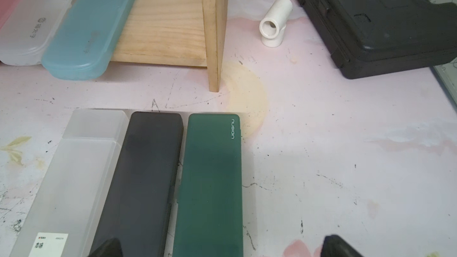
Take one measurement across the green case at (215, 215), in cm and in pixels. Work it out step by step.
Actual size ≈ 6.7 cm
Edge pixels: (177, 214), (242, 216)
Size in the image = sqrt((242 - 177)^2 + (216 - 214)^2) = 65 px
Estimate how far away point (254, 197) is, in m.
0.26
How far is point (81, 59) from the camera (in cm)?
25.7
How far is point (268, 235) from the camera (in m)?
0.24
